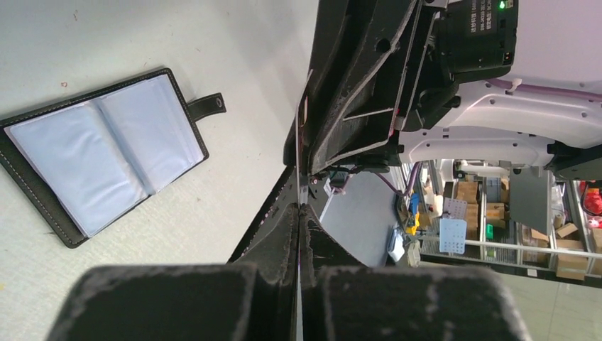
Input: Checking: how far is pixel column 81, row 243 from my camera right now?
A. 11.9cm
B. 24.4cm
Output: B. 24.4cm
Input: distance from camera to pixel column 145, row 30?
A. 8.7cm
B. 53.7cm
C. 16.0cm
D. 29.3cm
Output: D. 29.3cm
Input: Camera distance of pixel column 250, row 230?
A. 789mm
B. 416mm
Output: B. 416mm
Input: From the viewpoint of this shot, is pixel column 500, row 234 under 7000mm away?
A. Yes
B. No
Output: A. Yes
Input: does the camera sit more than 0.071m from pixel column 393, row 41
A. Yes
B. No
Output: A. Yes
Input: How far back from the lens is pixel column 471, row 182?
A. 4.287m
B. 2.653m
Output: A. 4.287m
